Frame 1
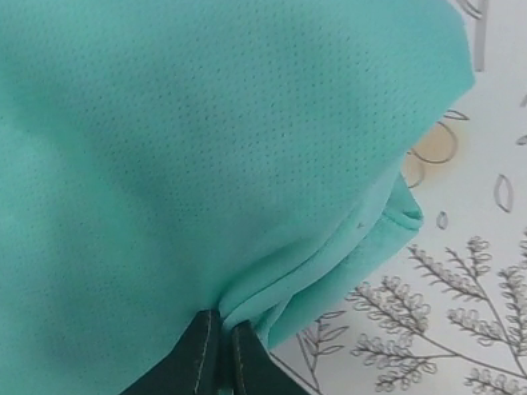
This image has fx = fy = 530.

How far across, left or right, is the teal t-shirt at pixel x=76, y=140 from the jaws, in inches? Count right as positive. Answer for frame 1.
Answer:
-1.6
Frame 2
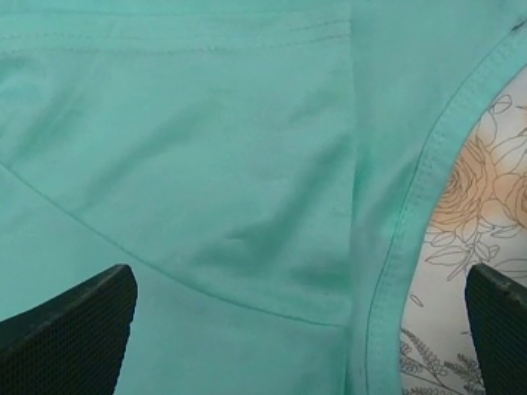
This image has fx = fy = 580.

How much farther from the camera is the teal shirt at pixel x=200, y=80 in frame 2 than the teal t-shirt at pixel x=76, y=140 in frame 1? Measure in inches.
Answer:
4.1
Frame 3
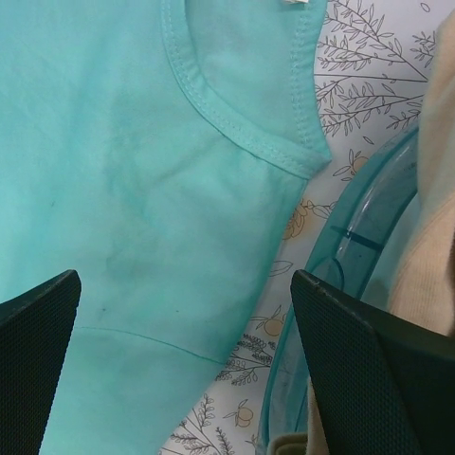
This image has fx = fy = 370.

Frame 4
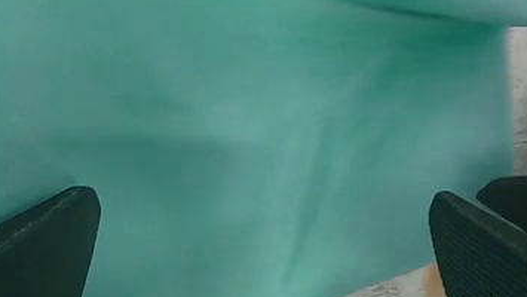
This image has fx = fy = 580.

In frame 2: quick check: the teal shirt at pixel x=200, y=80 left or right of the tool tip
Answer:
left
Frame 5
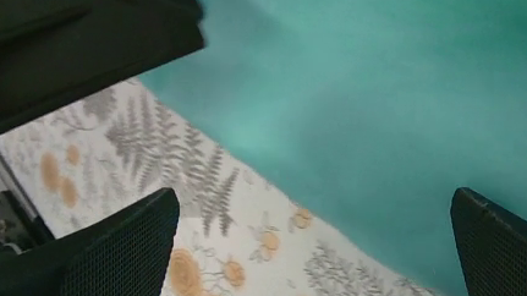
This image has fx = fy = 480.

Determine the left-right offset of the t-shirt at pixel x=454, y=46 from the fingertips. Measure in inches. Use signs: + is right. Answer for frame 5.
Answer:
2.2
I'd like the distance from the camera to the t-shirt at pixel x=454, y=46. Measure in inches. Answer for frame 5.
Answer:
7.5
